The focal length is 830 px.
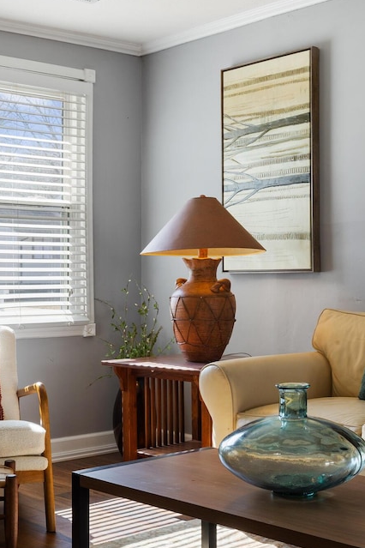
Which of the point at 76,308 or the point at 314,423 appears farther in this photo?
the point at 76,308

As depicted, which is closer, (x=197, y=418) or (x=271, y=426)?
(x=271, y=426)

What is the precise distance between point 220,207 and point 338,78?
0.94 metres

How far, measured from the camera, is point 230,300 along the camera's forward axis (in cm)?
413

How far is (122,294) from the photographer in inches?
211

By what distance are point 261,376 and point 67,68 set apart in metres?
2.46

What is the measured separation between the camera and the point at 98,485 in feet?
8.17

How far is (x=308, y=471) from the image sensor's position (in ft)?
7.10

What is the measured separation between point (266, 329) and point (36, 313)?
1.37 m

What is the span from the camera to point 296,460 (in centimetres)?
217

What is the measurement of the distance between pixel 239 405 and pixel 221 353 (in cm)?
65

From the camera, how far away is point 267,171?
4596 mm

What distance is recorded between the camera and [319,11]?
4.42 m

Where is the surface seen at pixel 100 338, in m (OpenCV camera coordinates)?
(-0.52, 0.41, 5.23)

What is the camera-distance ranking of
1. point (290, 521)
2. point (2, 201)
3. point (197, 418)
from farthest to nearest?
point (2, 201)
point (197, 418)
point (290, 521)

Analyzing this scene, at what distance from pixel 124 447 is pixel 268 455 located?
2148 mm

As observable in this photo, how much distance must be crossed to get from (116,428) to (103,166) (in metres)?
1.64

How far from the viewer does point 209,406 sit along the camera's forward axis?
366cm

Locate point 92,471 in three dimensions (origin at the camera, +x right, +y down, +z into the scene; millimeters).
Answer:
(-281, 617, 2588)

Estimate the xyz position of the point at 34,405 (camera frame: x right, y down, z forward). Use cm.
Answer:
(-88, 78, 488)

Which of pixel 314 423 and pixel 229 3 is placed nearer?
pixel 314 423

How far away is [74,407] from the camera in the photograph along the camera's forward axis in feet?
16.7

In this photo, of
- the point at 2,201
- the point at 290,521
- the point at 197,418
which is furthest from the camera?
the point at 2,201
